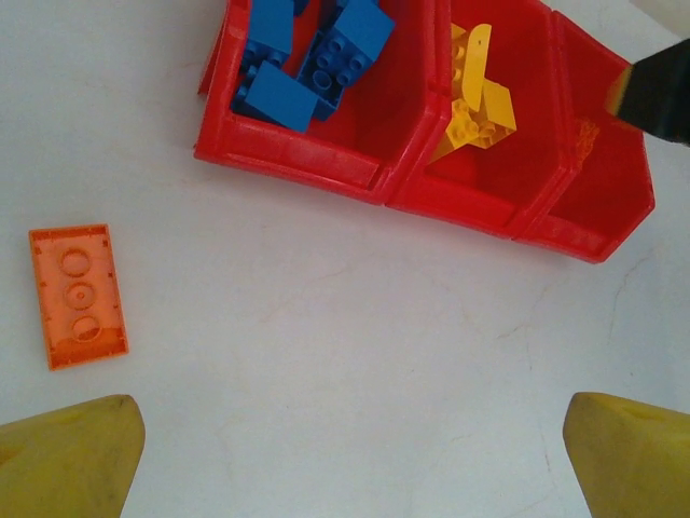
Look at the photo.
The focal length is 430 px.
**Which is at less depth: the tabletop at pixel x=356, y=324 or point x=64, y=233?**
Closer: point x=64, y=233

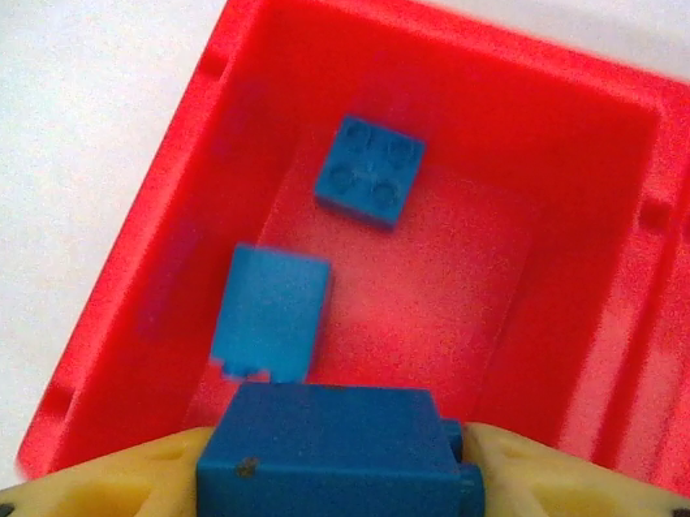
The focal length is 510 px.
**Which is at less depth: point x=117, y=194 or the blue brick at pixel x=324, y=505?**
Closer: the blue brick at pixel x=324, y=505

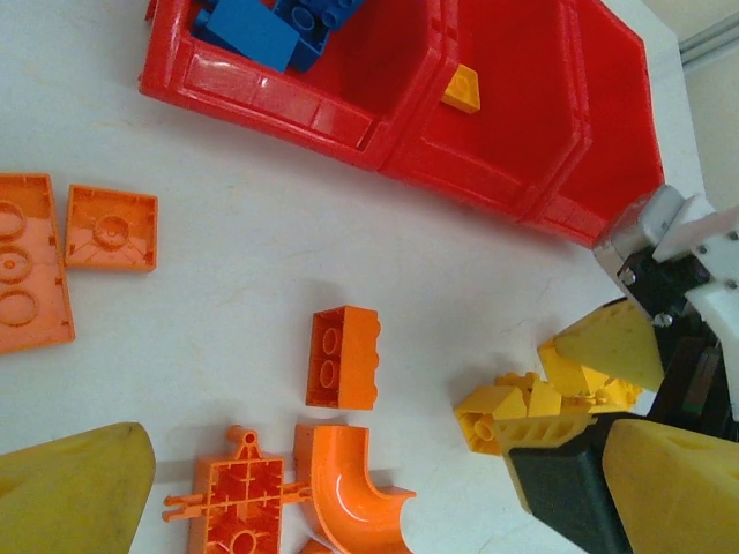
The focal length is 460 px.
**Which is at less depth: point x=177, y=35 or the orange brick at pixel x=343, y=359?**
Closer: point x=177, y=35

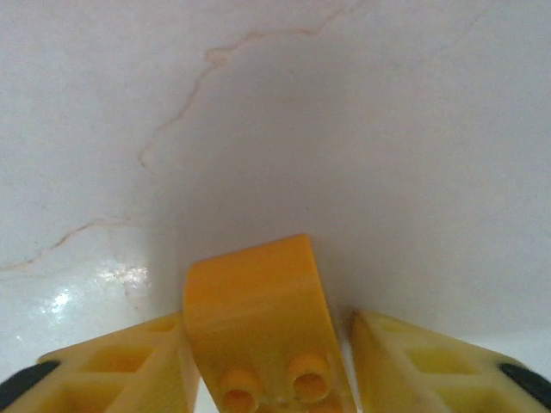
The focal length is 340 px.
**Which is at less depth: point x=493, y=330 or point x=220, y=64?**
Closer: point x=220, y=64

